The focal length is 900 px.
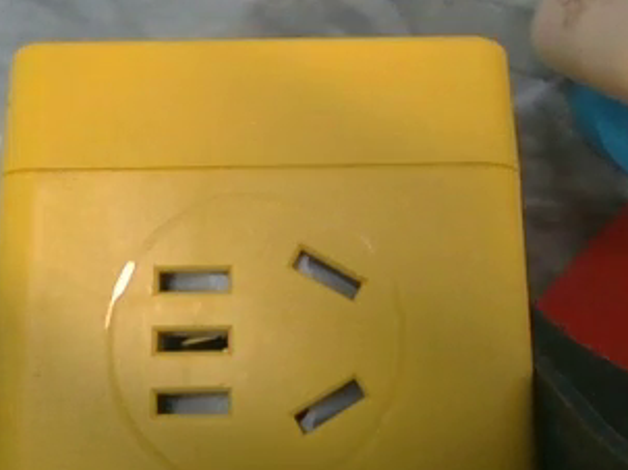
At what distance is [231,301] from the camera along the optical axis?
9.6 centimetres

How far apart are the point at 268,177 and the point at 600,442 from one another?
43mm

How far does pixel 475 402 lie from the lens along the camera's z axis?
9.5cm

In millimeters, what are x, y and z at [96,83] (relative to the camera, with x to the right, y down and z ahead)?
(-25, -17, 101)

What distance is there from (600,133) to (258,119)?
8.7 centimetres

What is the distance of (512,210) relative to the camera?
3.91 inches

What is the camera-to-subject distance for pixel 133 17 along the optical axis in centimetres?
17.0

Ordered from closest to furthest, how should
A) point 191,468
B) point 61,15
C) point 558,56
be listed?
point 191,468
point 558,56
point 61,15

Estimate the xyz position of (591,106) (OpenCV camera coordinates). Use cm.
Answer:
(5.1, -2.4, 16.4)

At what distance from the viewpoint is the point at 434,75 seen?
0.101m

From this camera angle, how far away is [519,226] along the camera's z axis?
0.099m

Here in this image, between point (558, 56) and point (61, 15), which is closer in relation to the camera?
point (558, 56)

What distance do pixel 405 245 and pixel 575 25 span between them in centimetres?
4.9

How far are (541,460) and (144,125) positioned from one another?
0.056 meters

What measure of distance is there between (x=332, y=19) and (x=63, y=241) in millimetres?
90

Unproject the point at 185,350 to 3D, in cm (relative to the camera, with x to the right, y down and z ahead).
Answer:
(-1.4, 1.2, 9.7)

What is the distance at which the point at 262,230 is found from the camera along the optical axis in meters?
0.097

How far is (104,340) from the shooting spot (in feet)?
0.313

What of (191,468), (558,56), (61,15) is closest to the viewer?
(191,468)

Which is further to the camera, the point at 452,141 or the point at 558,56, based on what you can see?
the point at 558,56

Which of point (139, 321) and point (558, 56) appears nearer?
point (139, 321)

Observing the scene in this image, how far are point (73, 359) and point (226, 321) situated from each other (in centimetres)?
1.6

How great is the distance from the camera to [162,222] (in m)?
0.097
